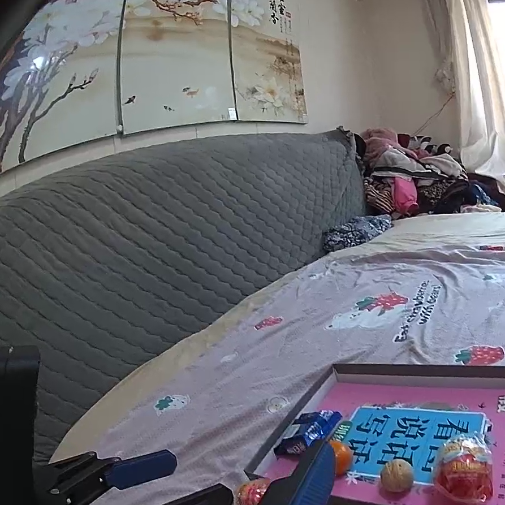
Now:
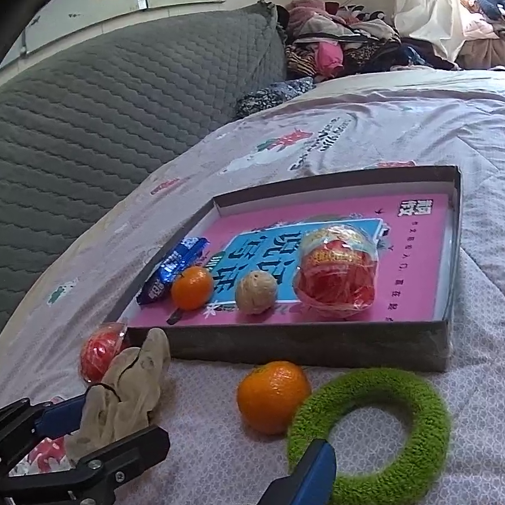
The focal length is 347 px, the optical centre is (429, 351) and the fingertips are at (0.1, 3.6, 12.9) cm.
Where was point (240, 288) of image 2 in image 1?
[386, 472]
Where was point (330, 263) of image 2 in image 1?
[465, 472]
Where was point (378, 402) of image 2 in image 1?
out of view
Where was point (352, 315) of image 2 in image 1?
out of view
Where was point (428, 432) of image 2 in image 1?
out of view
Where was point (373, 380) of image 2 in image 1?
out of view
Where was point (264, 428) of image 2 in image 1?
out of view
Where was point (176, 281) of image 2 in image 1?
[319, 449]
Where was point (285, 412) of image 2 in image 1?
out of view
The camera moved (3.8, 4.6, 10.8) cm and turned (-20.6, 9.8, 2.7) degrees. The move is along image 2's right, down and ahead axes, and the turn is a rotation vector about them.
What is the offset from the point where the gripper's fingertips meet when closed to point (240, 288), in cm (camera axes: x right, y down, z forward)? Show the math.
In image 1: (386, 472)
Lens distortion: too large to triangulate
Depth by eye ≈ 20.7 cm
Right of the camera ≈ -12.9 cm
Down from the camera ≈ -4.3 cm
From the fingertips = (right, down, depth) − fingertips = (-12.9, -4.3, 20.7) − (0.1, 3.6, 12.9) = (-13.0, -7.9, 7.8) cm
Between the fingers? no
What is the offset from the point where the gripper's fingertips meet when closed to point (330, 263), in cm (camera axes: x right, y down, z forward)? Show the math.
In image 1: (465, 472)
Lens distortion: too large to triangulate
Depth by eye ≈ 18.4 cm
Right of the camera ≈ -5.6 cm
Down from the camera ≈ -4.9 cm
From the fingertips = (right, down, depth) − fingertips = (-5.6, -4.9, 18.4) − (0.1, 3.6, 12.9) = (-5.7, -8.5, 5.5) cm
Between the fingers? no
